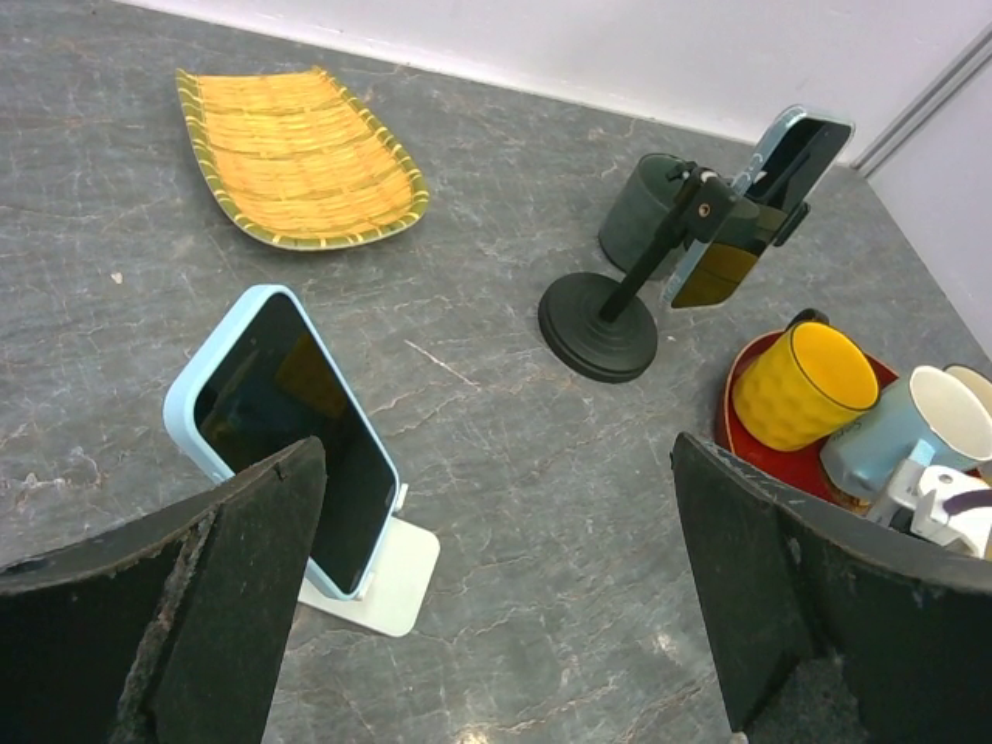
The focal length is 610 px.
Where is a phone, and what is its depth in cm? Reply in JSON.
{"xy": [803, 140], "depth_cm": 35.3}
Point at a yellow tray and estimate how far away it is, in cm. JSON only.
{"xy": [301, 166], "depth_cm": 51.3}
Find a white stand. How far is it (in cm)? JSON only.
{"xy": [388, 608], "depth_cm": 35.2}
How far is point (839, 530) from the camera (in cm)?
8.6
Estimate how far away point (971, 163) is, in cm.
83.0
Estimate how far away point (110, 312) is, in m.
0.40
